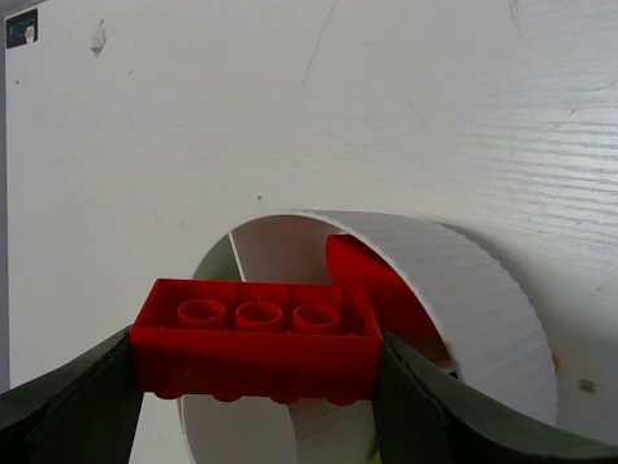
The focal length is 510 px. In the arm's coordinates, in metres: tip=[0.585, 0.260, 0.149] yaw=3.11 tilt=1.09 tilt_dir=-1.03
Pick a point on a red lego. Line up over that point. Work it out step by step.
Red lego: at (255, 342)
Spot straight below the gripper: (259, 339)
Gap right in the picture: about 0.016 m
Gap up in the picture: about 0.003 m
Picture right, in the arm's axes = (cos(yaw), sin(yaw)) = (cos(3.11), sin(3.11)) = (-1.000, 0.032)
Picture up, in the arm's axes = (-sin(yaw), cos(yaw)) = (-0.032, -1.000)
Move = gap right * picture right + gap up * picture up = 0.016 * (-1.000, 0.032) + 0.003 * (-0.032, -1.000) = (-0.016, -0.002) m
Target = tip + move = (0.585, 0.260) + (-0.016, -0.002) = (0.569, 0.258) m
Length of the move = sqrt((-0.016)^2 + (-0.002)^2) = 0.016 m
Lined up already (within 0.02 m)? 0.016 < 0.02, so yes
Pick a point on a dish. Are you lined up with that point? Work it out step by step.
Dish: at (474, 302)
Spot straight below the gripper: (259, 339)
Gap right in the picture: about 0.040 m
Gap up in the picture: about 0.010 m
Picture right, in the arm's axes = (cos(yaw), sin(yaw)) = (cos(3.11), sin(3.11)) = (-1.000, 0.032)
Picture up, in the arm's axes = (-sin(yaw), cos(yaw)) = (-0.032, -1.000)
Move = gap right * picture right + gap up * picture up = 0.040 * (-1.000, 0.032) + 0.010 * (-0.032, -1.000) = (-0.040, -0.009) m
Target = tip + move = (0.585, 0.260) + (-0.040, -0.009) = (0.545, 0.251) m
Length of the move = sqrt((-0.040)^2 + (-0.009)^2) = 0.041 m
Lined up (within 0.02 m)? 0.041 >= 0.02, so no
